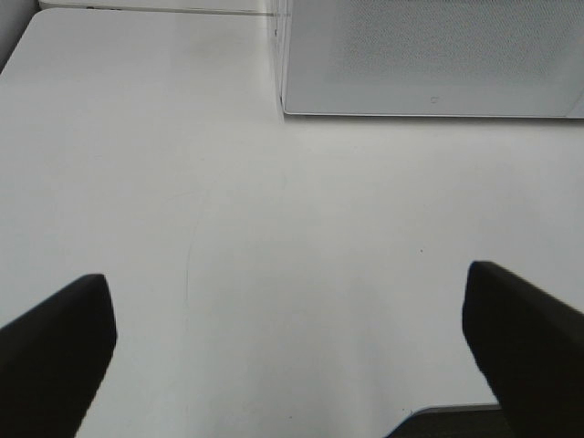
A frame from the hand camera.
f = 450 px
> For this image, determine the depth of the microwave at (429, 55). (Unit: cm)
about 48.5 centimetres
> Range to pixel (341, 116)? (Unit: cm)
about 55.6 centimetres
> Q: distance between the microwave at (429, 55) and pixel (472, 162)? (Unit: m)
about 0.131 metres
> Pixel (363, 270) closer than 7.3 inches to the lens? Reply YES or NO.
NO
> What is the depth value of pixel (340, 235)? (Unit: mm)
about 439 millimetres
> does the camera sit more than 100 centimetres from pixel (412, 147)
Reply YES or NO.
NO
